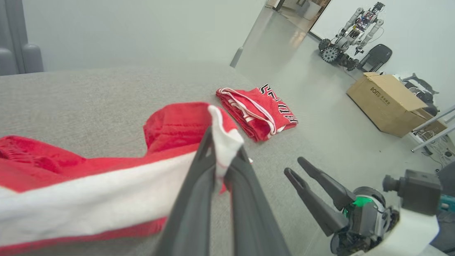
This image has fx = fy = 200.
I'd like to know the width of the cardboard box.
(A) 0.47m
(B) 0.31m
A
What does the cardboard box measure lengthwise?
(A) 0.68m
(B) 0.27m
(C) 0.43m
A
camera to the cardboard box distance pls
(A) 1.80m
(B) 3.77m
A
